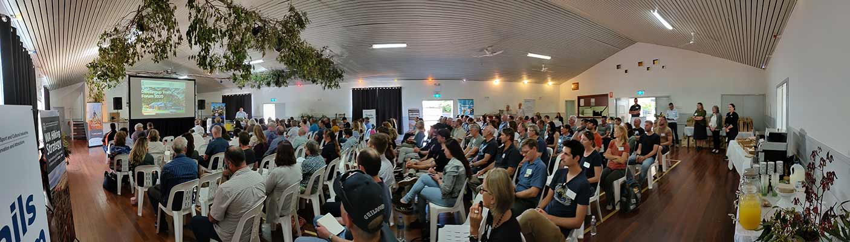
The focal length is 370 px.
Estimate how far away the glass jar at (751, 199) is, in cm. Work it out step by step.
Edge pixels: (747, 168), (749, 230)
Actual size ≈ 35.0 cm
Apparent size = √((749 - 747)² + (230 - 168)²) = 62 px
Distance = focal length · actual size / apparent size = 370 · 35.0 / 62 = 208.9 cm
